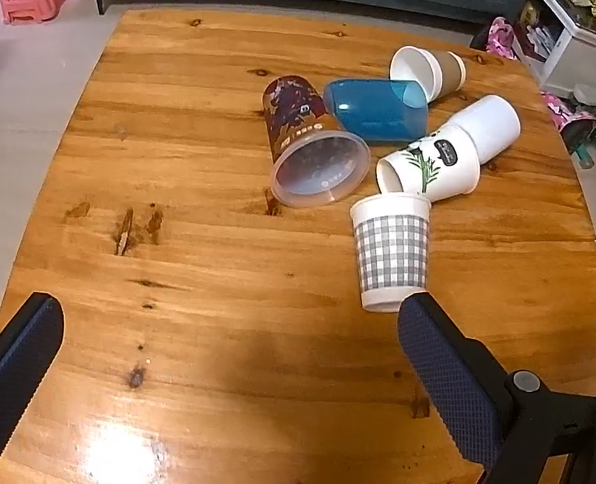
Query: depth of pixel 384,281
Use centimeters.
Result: approx. 29.4 cm
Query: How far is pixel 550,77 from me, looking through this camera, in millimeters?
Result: approx. 1396 mm
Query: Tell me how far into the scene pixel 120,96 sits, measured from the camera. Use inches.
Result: approx. 15.5 in
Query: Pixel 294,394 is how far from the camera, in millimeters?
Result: approx. 295 mm
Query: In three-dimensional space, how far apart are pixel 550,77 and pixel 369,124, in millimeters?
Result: approx. 1574 mm
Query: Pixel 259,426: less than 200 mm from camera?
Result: no
